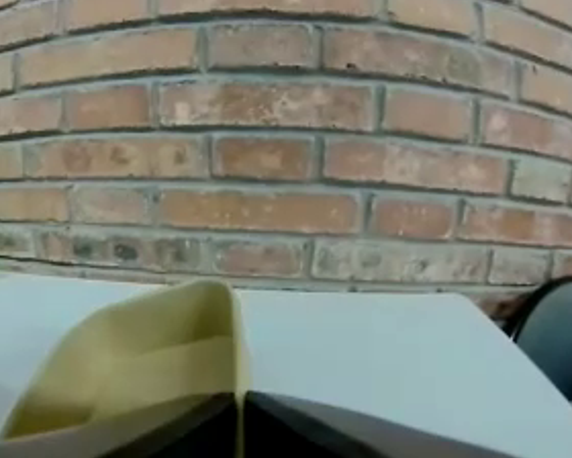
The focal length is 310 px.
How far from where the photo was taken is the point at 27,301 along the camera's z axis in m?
0.29

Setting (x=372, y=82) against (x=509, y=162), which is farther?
(x=509, y=162)

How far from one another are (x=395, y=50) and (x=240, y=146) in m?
0.20

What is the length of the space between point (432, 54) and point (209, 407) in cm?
37.4

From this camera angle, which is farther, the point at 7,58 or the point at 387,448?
the point at 7,58

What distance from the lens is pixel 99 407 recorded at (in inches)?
5.40

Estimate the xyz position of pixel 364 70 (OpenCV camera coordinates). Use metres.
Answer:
(0.085, -0.164, 0.304)

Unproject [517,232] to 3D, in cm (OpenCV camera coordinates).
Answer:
(30.7, 0.2, 36.8)

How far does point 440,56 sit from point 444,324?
0.950ft

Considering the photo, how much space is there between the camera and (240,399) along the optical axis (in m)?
0.10

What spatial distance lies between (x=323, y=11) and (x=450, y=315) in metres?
0.36

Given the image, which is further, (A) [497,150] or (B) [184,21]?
(A) [497,150]

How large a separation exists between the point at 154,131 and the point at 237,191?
0.11 metres

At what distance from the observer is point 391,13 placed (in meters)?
0.29

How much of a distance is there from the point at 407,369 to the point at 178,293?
214 mm

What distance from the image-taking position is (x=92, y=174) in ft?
1.04

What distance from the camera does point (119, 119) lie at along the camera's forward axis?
0.30 metres

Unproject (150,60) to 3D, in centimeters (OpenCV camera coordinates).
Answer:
(-14.0, -18.3, 28.6)

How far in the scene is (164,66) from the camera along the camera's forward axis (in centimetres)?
29.0

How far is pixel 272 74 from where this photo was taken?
30.1 cm

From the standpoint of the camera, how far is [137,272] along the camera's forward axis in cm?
35.7
